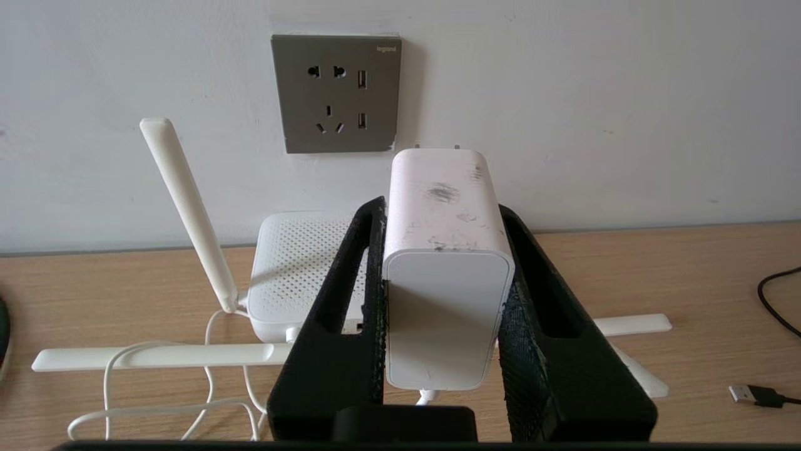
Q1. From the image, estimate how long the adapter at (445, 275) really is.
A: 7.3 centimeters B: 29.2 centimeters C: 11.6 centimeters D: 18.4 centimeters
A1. A

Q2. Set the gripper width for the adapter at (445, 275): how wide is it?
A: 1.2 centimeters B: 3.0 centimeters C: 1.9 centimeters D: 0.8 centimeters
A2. B

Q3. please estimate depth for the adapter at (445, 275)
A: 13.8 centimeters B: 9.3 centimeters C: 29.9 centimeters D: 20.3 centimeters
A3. B

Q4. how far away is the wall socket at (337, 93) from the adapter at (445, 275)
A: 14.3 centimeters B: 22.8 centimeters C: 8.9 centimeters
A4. B

